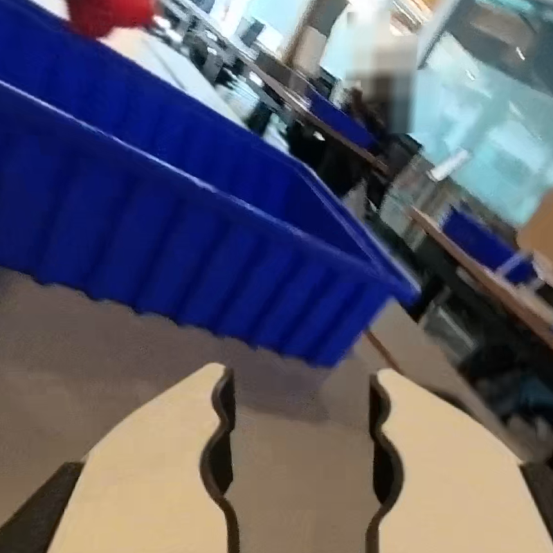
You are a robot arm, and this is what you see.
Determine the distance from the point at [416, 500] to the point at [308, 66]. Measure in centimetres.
approx. 387.9 centimeters
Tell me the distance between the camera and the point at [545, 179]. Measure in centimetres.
approx. 450.5 centimeters
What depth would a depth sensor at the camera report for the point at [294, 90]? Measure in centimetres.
approx. 391.1 centimeters
